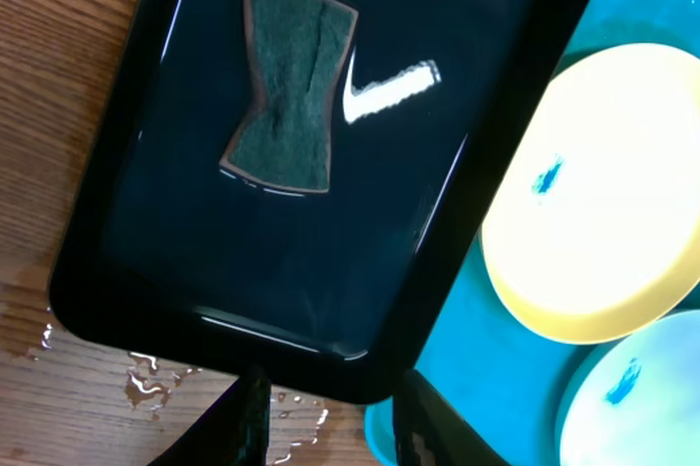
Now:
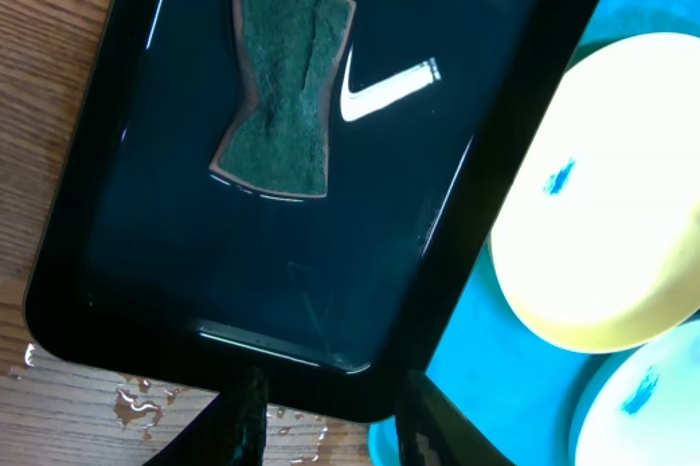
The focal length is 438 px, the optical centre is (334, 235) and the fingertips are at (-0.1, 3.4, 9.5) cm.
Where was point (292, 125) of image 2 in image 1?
[297, 124]
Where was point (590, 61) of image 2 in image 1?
[576, 68]
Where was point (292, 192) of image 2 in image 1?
[296, 187]
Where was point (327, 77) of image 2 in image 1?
[330, 80]
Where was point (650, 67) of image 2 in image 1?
[633, 75]
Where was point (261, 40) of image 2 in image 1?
[270, 46]
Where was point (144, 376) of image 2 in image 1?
[155, 356]
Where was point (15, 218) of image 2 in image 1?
[37, 208]
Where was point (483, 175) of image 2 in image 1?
[475, 173]
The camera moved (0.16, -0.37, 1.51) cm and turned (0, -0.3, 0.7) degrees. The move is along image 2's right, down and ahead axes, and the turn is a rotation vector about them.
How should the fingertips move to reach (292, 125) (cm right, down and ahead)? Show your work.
In image 1: (297, 124)
Lens distortion: small
Corrected for the turn = (297, 124) rotated by (0, 0.3, -0.7) degrees = (298, 124)
Parallax in x = 298 - 292 = 6 px, too small to triangulate
Depth by eye ≈ 19.4 cm
Right of the camera = (x - centre x) * depth / focal length = (292 - 334) * 19.4 / 438 = -1.9 cm
Down from the camera = (y - centre y) * depth / focal length = (125 - 235) * 19.4 / 438 = -4.9 cm
From the fingertips = (right, down, depth) - fingertips = (-1.9, -4.9, 19.4) - (-0.1, 3.4, 9.5) = (-1.8, -8.3, 9.9) cm
Between the fingers? no
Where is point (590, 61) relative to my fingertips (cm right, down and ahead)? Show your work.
In image 1: (576, 68)
Lens distortion: small
Corrected for the turn = (576, 68) rotated by (0, 0.3, -0.7) degrees = (577, 65)
Parallax in x = 577 - 590 = -13 px
Pixels from centre = 577 - 334 = 243 px
Depth = (focal length * move right - pixels from centre * move ahead) / parallax = (438 * 0.16 - 243 * 1.51) / (-13) = (70.08 - 366.93) / (-13) = -296.85 / (-13) = 22.8 cm
Right of the camera ≈ 13.5 cm
Down from the camera ≈ -9.2 cm
From the fingertips = (right, down, depth) - fingertips = (13.5, -9.2, 22.8) - (-0.1, 3.4, 9.5) = (13.6, -12.6, 13.3) cm
Between the fingers? no
